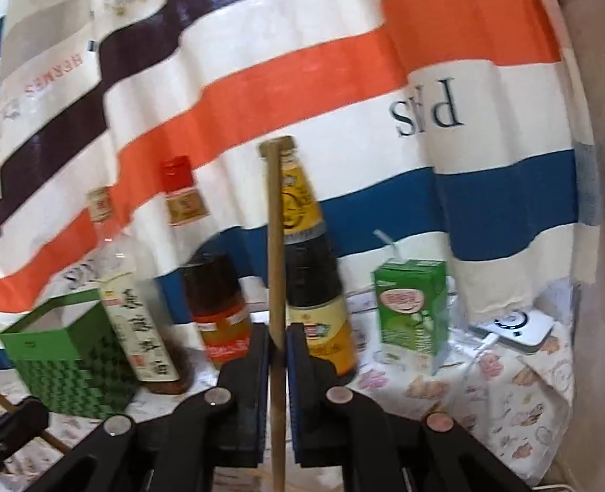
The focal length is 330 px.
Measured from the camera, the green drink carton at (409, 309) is 11 in away.
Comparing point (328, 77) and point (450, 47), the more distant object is point (328, 77).
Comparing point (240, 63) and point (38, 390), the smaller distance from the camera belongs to point (240, 63).
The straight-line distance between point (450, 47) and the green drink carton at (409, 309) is 9 in.
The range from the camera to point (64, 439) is 14 in.
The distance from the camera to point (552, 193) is 8 in.
